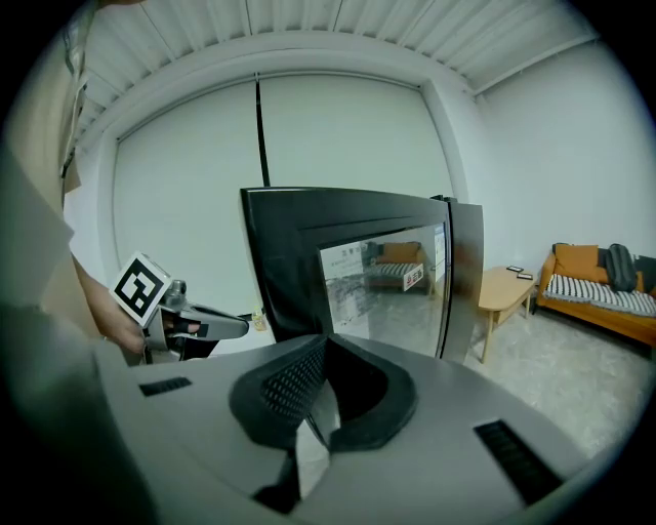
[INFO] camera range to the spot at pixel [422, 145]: 1166 mm
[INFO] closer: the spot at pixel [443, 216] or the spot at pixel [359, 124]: The spot at pixel [443, 216]
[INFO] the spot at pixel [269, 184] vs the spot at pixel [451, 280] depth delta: 778 mm
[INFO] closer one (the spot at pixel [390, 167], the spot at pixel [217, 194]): The spot at pixel [217, 194]
